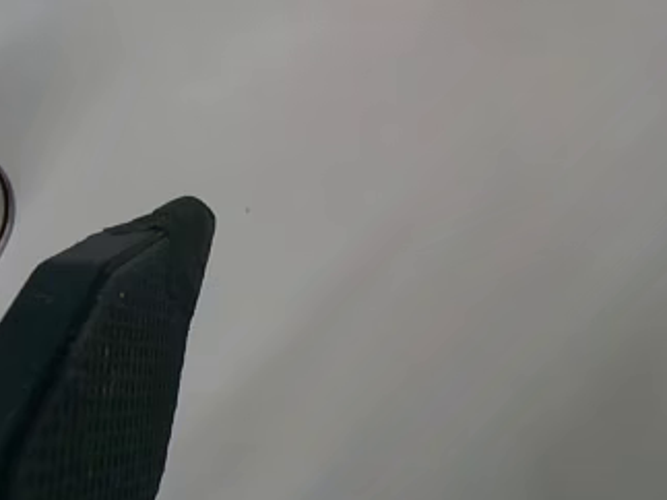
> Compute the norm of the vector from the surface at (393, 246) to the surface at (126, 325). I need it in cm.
approximately 13.6 centimetres
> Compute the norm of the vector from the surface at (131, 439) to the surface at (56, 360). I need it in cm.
approximately 1.5 centimetres
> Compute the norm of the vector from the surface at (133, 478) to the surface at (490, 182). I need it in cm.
approximately 15.3 centimetres
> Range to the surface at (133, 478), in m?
approximately 0.080 metres
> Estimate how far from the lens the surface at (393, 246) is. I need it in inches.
approximately 8.3 inches
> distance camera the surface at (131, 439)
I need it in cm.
approximately 8.0 centimetres
